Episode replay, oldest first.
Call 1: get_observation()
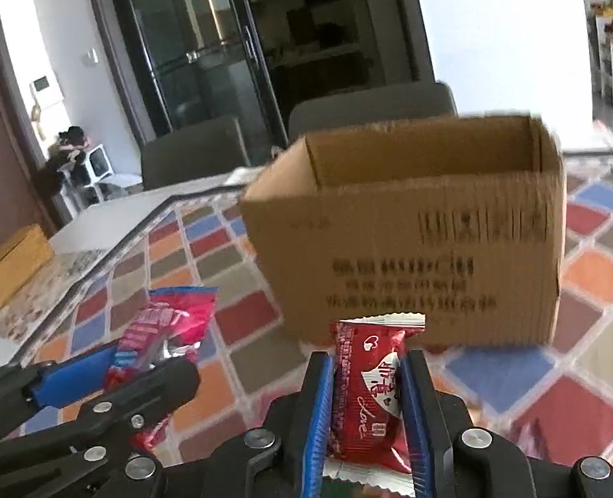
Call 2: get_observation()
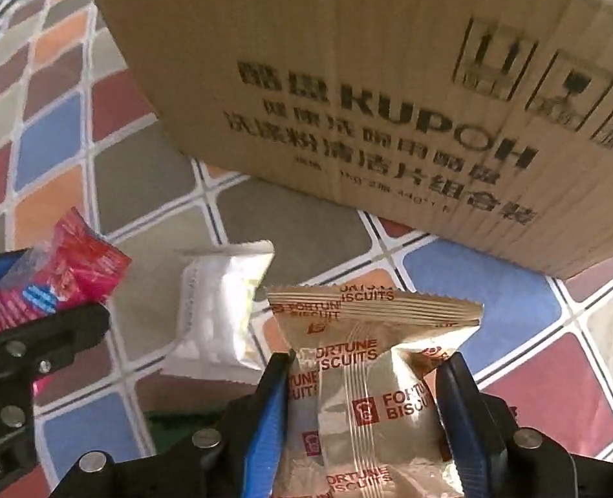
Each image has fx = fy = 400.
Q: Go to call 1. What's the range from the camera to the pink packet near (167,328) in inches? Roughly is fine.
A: approximately 6 inches
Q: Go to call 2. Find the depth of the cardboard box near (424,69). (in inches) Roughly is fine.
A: approximately 4 inches
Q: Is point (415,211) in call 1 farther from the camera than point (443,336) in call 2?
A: yes
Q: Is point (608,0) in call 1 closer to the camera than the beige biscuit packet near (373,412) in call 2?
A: no
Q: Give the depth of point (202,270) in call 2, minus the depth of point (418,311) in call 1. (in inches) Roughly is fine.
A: -5 inches
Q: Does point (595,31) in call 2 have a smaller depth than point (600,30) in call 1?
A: yes
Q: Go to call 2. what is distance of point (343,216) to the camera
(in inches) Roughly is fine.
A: approximately 8 inches
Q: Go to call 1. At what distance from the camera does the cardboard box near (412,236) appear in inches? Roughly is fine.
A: approximately 10 inches
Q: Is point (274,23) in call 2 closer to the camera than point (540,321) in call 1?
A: yes
